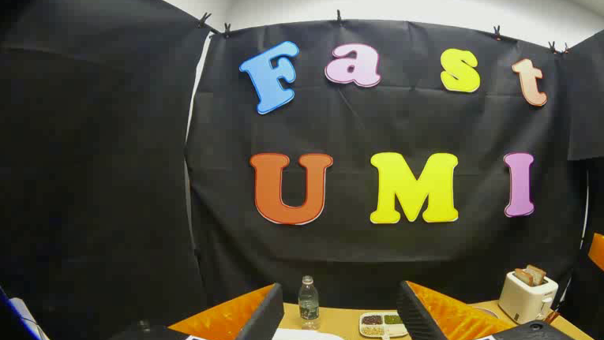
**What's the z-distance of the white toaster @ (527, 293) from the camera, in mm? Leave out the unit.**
383

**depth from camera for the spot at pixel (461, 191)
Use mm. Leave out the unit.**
776

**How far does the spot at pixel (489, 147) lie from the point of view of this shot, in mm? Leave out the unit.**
741

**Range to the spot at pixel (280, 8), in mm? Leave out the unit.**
1048

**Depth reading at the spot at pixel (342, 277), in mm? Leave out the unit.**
832

